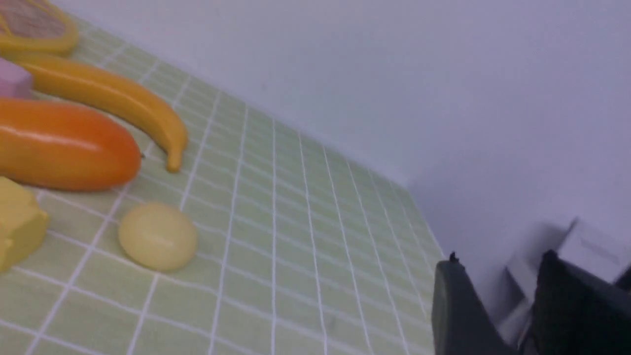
If you measured straight from the spot at [16, 43] to the spot at [522, 255] with a ruler, what would you get?
1) 68.8 inches
2) 47.8 inches
3) 23.0 inches
4) 33.2 inches
Answer: 4) 33.2 inches
quick q: the spot at [105, 51] under 42 inches from the cam?
1) Yes
2) No
Answer: 1) Yes
The spot at [201, 234]: how much farther than the spot at [4, 152]?
1) 0.4 inches
2) 3.4 inches
3) 1.6 inches
4) 0.8 inches
Answer: 2) 3.4 inches
What's the additional depth of the spot at [522, 255] compared with the spot at [16, 43]?
1) 2.6 inches
2) 8.7 inches
3) 4.8 inches
4) 15.9 inches
Answer: 4) 15.9 inches
